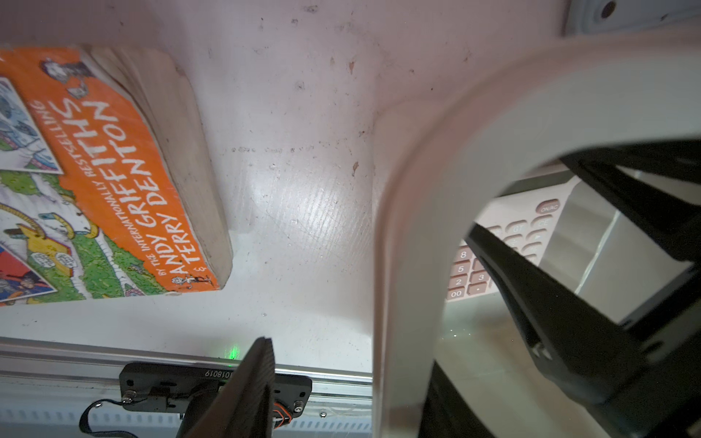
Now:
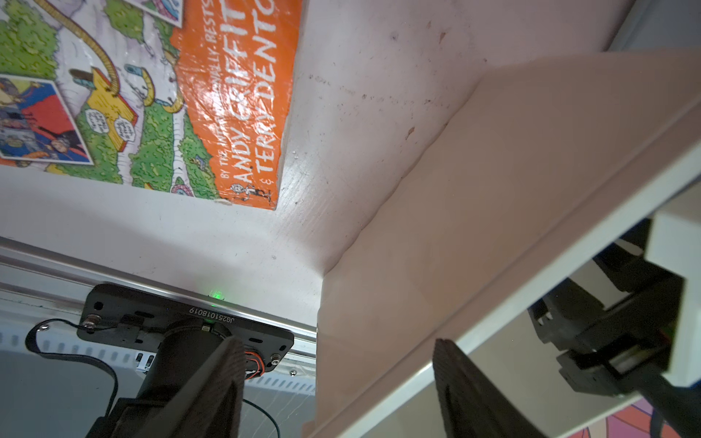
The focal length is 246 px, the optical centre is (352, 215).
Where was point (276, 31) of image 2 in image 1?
[138, 150]
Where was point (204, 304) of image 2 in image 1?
[218, 365]
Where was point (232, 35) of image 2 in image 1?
[105, 166]
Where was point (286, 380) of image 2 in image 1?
[320, 421]
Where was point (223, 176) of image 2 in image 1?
[161, 273]
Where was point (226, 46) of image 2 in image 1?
[105, 175]
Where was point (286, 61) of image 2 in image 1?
[159, 170]
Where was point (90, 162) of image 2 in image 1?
[54, 290]
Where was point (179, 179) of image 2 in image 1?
[126, 285]
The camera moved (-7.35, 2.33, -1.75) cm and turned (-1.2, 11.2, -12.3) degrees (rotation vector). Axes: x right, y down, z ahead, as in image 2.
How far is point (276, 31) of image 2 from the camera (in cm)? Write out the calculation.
Same point in image 1: (138, 150)
Lens distortion: small, but non-square pixels can throw off triangulation
Depth ≈ 10.5 cm
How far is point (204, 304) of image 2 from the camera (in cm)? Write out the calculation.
Same point in image 1: (218, 365)
Lens distortion: small, but non-square pixels can throw off triangulation
Depth ≈ 25.2 cm
